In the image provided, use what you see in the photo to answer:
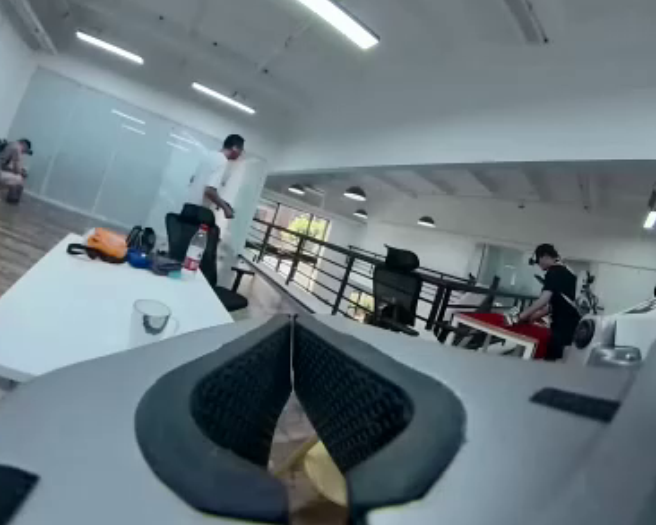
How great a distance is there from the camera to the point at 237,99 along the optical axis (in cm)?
399.0

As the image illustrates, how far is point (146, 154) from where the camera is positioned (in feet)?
14.072

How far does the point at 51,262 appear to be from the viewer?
597mm

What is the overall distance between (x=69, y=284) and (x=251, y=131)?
5.845 metres

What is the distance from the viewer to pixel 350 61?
11.096 ft

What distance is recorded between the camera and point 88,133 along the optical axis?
3.485 metres

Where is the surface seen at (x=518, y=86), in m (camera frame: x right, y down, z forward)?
(1.921, -1.532, 1.996)

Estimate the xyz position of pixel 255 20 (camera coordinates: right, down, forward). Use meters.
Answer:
(-0.995, -3.454, 2.783)

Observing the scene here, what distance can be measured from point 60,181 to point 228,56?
4.058 m

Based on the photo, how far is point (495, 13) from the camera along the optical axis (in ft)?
5.722

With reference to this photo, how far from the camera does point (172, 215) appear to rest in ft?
6.507

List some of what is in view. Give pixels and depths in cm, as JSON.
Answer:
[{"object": "cup", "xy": [151, 316], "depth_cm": 47.8}]

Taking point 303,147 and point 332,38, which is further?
point 303,147

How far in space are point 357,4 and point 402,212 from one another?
4648 millimetres

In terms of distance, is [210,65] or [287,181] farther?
[287,181]

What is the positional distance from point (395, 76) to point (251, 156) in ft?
12.141

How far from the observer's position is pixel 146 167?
171.51 inches

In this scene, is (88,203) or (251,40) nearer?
(251,40)
